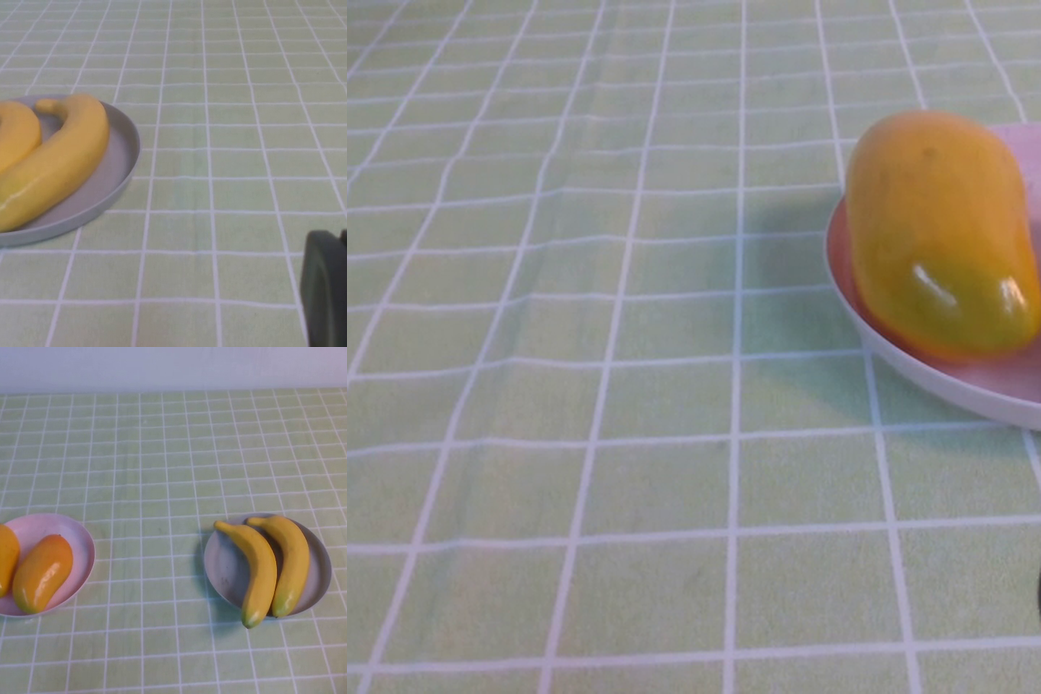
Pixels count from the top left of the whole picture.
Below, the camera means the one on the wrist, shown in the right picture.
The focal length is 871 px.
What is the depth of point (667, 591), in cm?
24.9
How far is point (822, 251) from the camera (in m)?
0.369
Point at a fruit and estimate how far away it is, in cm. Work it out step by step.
Location: (940, 233)
Edge pixels: (852, 249), (1027, 222)
Apparent span = √((1027 - 852)² + (249 - 222)²) = 177 px
Physical span ≈ 6.0 cm
Distance = focal length · physical span / apparent span = 871 · 6.0 / 177 = 29.5 cm
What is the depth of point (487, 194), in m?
0.417
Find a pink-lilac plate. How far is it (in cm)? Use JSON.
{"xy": [1005, 407], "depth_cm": 27.4}
